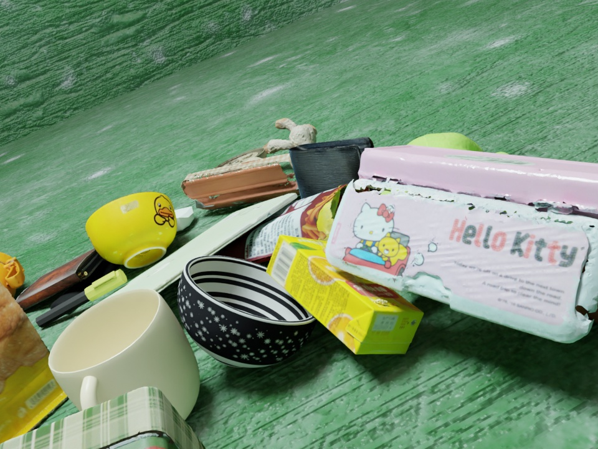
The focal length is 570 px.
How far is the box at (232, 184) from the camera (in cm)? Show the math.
Edge pixels: (181, 186), (289, 161)
True size: about 15.5 cm
Size in the image = sqrt((289 - 181)^2 + (186 - 161)^2) = 111 px
Distance = focal length * true size / size in the image = 570 * 15.5 / 111 = 79.6 cm
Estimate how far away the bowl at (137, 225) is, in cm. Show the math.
Edge pixels: (85, 230), (177, 230)
True size: about 12.0 cm
Size in the image = 177 - 85 = 92 px
Distance = focal length * true size / size in the image = 570 * 12.0 / 92 = 74.3 cm
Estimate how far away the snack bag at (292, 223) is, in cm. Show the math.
Edge pixels: (217, 253), (339, 204)
True size: about 15.1 cm
Size in the image = sqrt((339 - 217)^2 + (253 - 204)^2) = 131 px
Distance = focal length * true size / size in the image = 570 * 15.1 / 131 = 65.7 cm
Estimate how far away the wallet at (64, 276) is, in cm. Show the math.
Edge pixels: (17, 302), (101, 257)
True size: about 12.9 cm
Size in the image = sqrt((101 - 17)^2 + (302 - 257)^2) = 95 px
Distance = focal length * true size / size in the image = 570 * 12.9 / 95 = 77.4 cm
